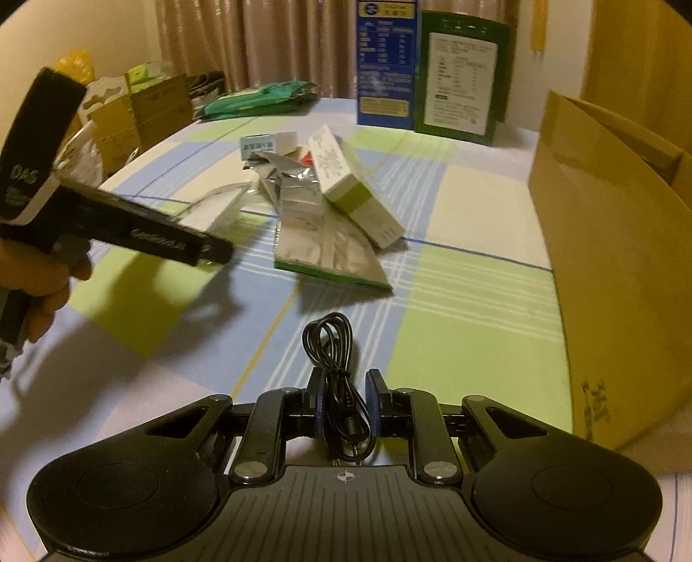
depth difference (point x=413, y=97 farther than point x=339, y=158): 189 mm.
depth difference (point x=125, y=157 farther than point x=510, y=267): 682 mm.
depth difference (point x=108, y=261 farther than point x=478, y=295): 40 mm.
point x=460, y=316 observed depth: 206 mm.
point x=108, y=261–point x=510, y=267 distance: 369 mm.
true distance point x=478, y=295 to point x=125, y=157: 1263 mm.
